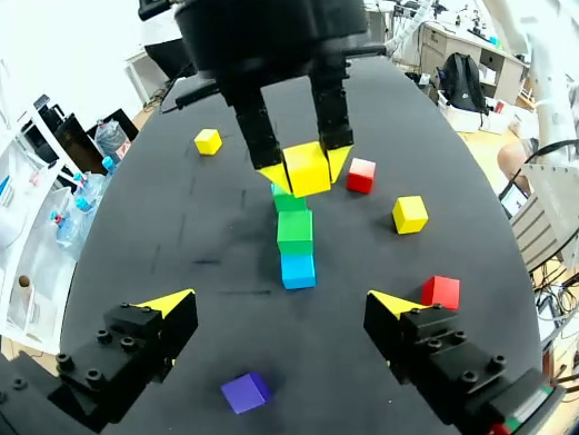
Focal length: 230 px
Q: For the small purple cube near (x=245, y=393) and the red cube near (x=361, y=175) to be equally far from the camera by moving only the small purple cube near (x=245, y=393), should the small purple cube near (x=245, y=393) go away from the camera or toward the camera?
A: away from the camera
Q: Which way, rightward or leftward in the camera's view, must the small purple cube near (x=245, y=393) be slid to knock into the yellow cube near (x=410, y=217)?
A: rightward
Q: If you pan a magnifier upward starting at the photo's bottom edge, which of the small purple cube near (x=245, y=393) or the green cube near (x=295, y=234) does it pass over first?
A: the small purple cube
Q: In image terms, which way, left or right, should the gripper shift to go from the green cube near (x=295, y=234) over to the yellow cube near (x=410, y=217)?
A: right
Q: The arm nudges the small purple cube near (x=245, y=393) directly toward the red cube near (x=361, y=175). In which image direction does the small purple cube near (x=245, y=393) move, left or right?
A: right
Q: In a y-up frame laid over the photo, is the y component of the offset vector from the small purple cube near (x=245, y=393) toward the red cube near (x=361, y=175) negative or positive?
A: positive
